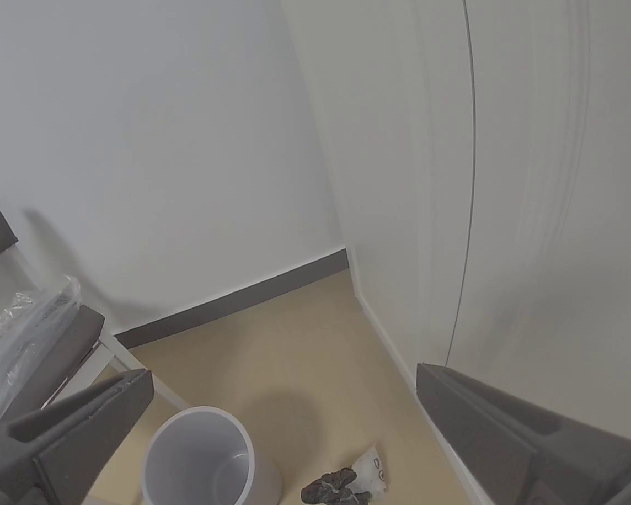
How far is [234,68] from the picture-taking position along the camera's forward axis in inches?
23.26

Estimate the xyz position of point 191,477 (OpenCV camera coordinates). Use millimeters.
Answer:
(-257, 506, 505)

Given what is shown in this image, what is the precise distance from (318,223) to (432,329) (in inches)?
23.39

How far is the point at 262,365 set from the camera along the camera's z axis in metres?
0.82

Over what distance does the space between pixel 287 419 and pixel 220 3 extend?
3.393 ft

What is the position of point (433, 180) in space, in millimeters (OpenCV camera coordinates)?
(110, -65, 253)

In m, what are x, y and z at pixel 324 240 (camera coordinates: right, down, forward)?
(0.032, -0.040, 0.968)

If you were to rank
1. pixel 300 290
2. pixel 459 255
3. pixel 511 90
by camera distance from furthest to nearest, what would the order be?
pixel 300 290 → pixel 459 255 → pixel 511 90

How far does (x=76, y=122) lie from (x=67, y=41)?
208mm

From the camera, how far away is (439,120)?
0.20 meters

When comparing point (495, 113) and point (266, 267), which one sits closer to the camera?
point (495, 113)

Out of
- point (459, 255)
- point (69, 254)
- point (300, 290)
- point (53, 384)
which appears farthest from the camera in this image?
point (300, 290)

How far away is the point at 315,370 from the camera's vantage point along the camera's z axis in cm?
77.9

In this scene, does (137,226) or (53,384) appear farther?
(137,226)

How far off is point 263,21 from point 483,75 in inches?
25.12

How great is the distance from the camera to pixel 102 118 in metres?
0.54

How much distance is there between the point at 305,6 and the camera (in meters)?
0.31

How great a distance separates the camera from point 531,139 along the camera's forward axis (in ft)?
0.45

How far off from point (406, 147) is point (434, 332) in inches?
9.84

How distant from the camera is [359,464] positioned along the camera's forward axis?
20.41 inches

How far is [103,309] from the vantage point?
831 millimetres

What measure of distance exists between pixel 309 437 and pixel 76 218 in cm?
86.4

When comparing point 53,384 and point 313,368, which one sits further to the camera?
point 313,368
